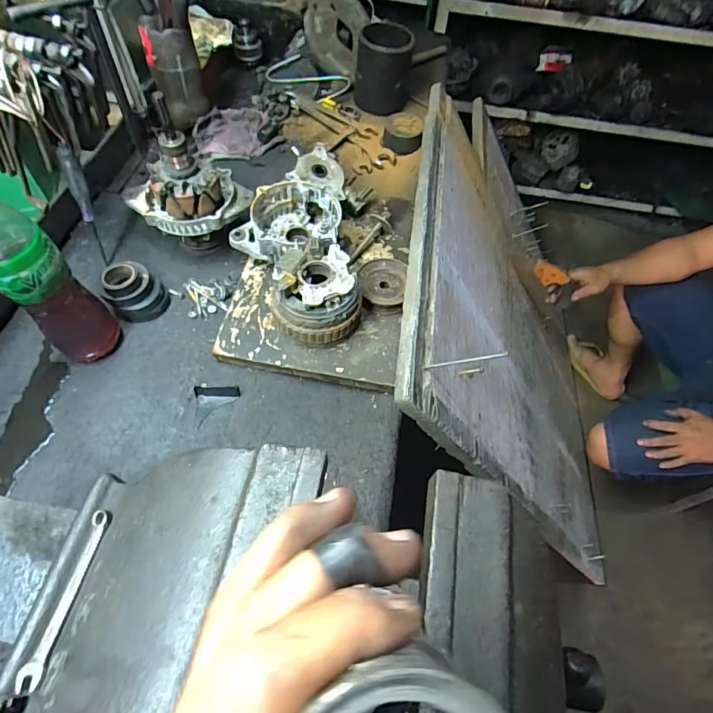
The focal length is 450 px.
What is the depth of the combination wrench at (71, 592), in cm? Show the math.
Edge pixels: (108, 510), (19, 698)
Actual size across the line of sight ≈ 14.6 cm
Size in the image = sqrt((108 - 19)^2 + (698 - 510)^2) = 208 px
Depth = focal length * actual size / size in the image = 450 * 14.6 / 208 = 31.6 cm
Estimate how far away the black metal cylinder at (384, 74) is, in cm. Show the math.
Edge pixels: (388, 21), (378, 115)
Actual size across the line of sight ≈ 19.6 cm
Size in the image = sqrt((388 - 378)^2 + (115 - 21)^2) = 95 px
Depth = focal length * actual size / size in the image = 450 * 19.6 / 95 = 92.8 cm
